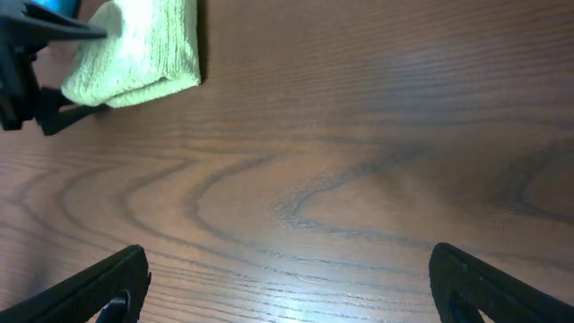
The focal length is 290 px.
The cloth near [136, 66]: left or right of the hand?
For the cloth near [136, 66], it's left.

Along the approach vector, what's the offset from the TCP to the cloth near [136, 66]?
The cloth near [136, 66] is 8 in ahead.

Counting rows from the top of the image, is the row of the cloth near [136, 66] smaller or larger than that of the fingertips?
The row number is smaller for the cloth near [136, 66].

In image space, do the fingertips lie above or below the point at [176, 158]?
The fingertips appear below the point at [176, 158] in the photo.

